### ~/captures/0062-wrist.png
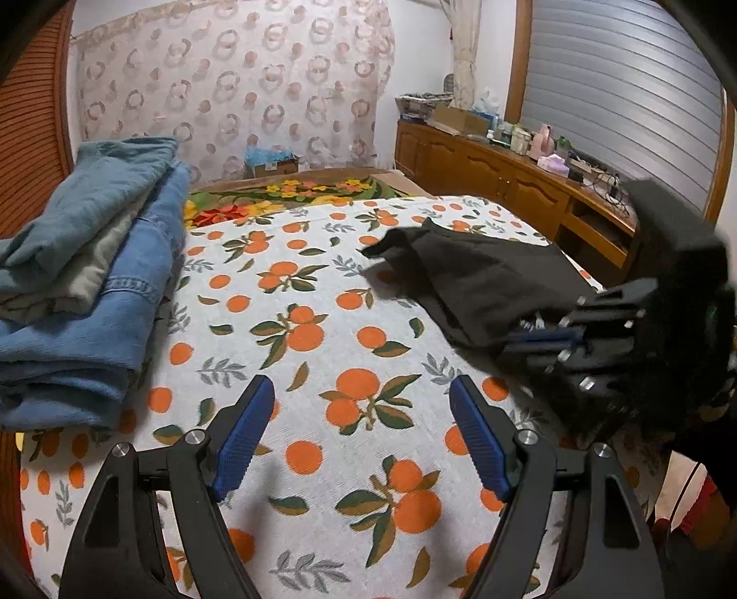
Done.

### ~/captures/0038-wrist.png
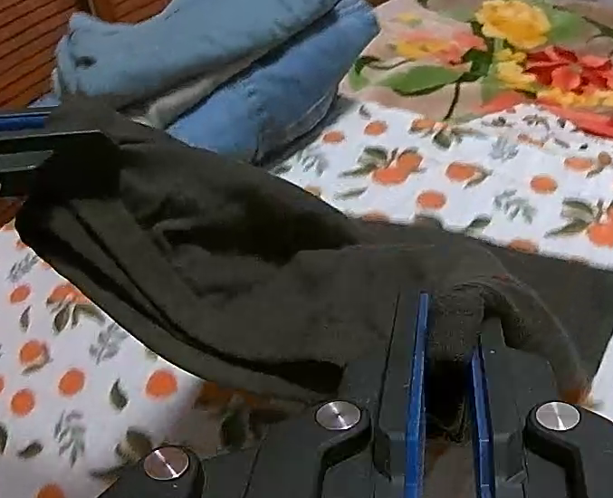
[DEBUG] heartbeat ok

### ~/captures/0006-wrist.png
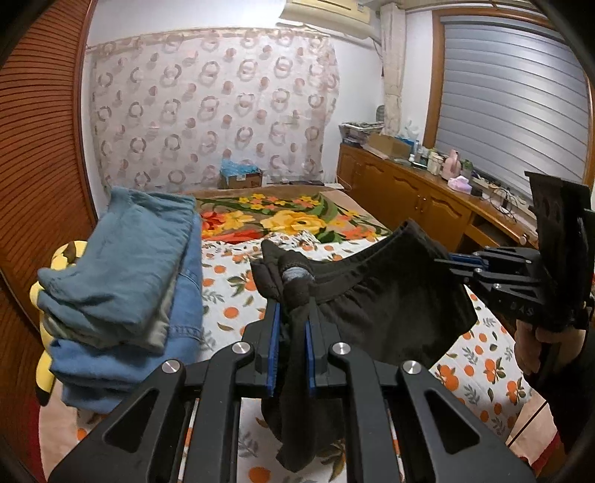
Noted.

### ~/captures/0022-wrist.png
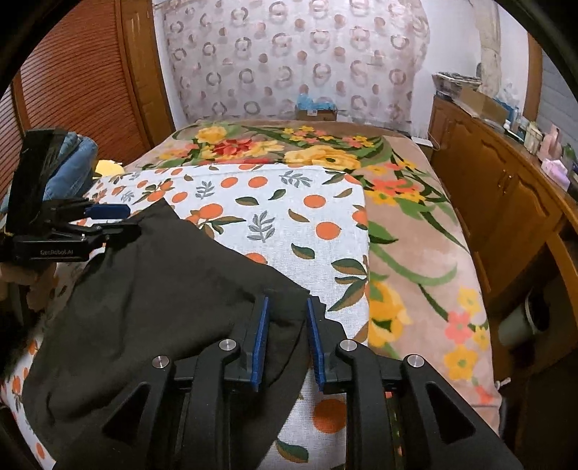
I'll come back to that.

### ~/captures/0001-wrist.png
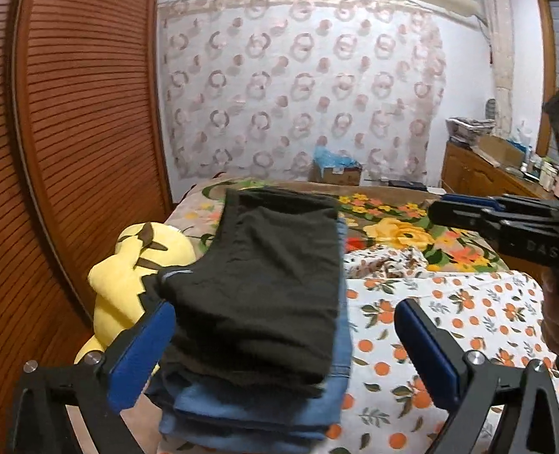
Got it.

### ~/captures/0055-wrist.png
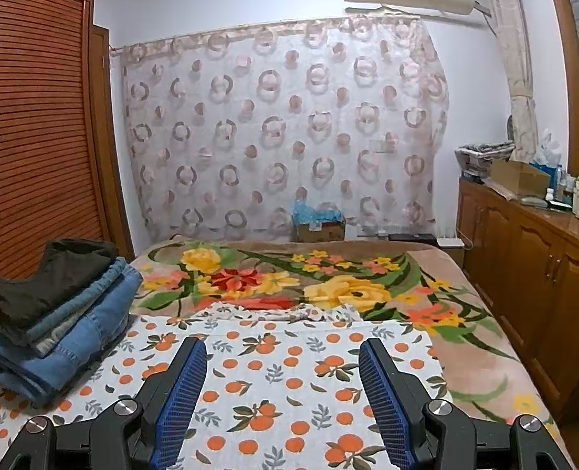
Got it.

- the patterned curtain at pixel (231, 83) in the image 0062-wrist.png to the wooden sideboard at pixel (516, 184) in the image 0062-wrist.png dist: 180.8 cm
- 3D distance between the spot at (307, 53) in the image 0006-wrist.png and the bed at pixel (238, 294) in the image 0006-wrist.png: 216.4 cm
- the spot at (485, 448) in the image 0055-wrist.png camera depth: 5.8 cm
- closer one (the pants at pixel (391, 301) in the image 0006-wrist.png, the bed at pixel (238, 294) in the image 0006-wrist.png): the pants
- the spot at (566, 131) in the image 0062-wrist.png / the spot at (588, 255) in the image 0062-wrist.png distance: 78.4 cm
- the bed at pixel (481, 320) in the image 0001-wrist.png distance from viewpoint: 30.2 cm
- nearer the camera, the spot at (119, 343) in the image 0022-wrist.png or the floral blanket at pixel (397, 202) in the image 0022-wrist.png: the spot at (119, 343) in the image 0022-wrist.png
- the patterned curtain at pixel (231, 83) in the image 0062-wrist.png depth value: 124.0 cm
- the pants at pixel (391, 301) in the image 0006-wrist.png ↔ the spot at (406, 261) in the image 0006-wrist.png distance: 3.5 cm
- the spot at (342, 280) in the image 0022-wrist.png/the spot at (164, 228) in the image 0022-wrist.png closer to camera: the spot at (342, 280) in the image 0022-wrist.png
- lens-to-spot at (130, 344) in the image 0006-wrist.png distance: 14.8 cm
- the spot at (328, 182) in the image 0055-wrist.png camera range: 214.7 cm
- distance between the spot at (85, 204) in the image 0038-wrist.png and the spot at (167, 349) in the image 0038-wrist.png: 5.2 cm
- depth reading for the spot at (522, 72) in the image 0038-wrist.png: 102.0 cm
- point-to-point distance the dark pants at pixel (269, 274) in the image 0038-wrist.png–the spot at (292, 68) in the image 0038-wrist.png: 26.6 cm
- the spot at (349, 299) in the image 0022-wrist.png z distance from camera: 14.6 cm
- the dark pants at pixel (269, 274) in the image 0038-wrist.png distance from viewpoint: 17.7 cm
